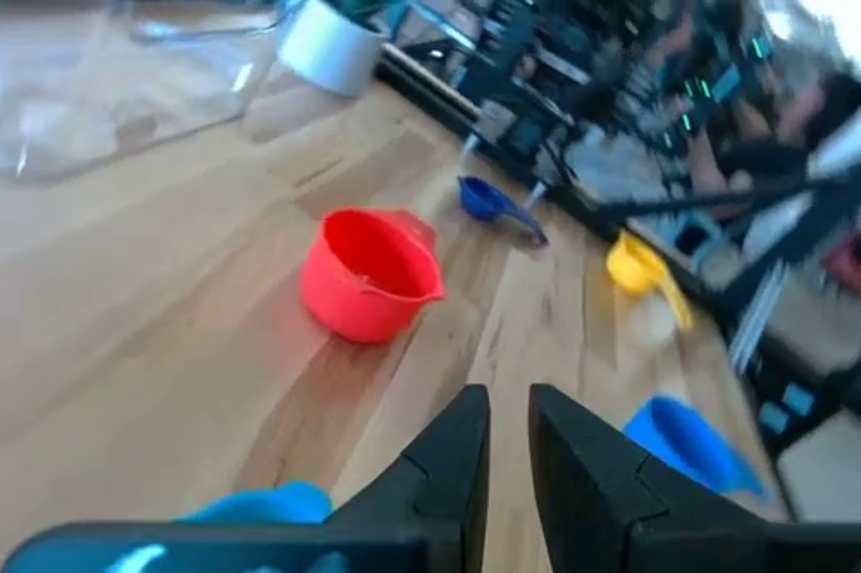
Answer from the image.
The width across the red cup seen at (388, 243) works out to 8.4 centimeters.
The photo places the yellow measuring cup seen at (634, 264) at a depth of 65.0 centimeters.
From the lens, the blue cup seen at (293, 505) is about 20.3 centimeters away.
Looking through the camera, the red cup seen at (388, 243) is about 36.4 centimeters away.
